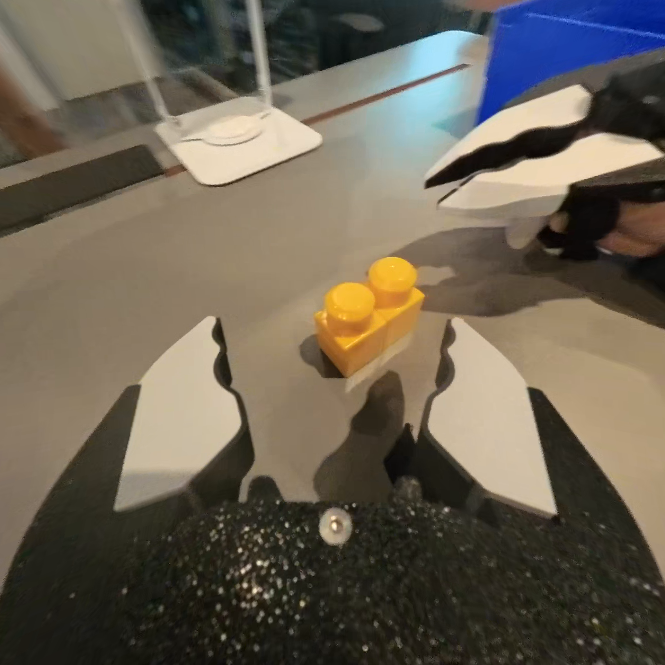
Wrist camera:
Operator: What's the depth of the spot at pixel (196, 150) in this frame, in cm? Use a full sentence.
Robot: In this image, the depth of the spot at pixel (196, 150) is roughly 36.2 centimeters.
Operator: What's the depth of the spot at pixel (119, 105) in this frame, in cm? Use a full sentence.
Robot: In this image, the depth of the spot at pixel (119, 105) is roughly 239.0 centimeters.
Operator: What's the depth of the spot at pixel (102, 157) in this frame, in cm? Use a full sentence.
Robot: In this image, the depth of the spot at pixel (102, 157) is roughly 37.5 centimeters.
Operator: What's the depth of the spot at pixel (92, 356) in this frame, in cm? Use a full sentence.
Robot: In this image, the depth of the spot at pixel (92, 356) is roughly 20.5 centimeters.
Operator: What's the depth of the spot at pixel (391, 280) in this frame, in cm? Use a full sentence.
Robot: In this image, the depth of the spot at pixel (391, 280) is roughly 15.4 centimeters.
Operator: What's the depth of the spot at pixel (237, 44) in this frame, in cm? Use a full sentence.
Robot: In this image, the depth of the spot at pixel (237, 44) is roughly 251.4 centimeters.
